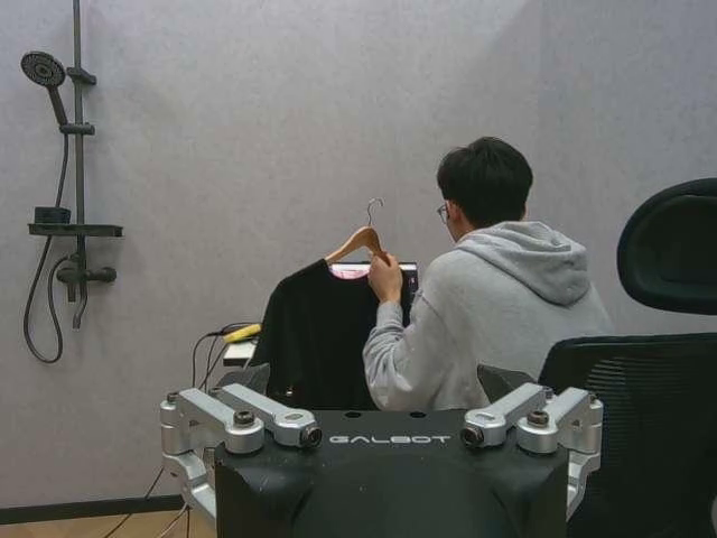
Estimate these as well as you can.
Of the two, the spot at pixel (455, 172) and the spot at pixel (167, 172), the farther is the spot at pixel (167, 172).
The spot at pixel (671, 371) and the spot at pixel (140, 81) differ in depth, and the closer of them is the spot at pixel (671, 371).
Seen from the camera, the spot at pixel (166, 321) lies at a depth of 1.69m.
